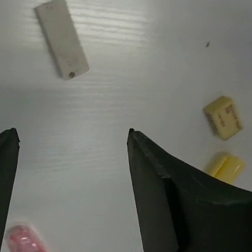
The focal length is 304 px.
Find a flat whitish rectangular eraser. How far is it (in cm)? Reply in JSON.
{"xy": [61, 39], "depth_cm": 21.6}
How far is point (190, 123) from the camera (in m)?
0.264
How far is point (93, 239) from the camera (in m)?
0.268
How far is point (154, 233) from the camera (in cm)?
9.4
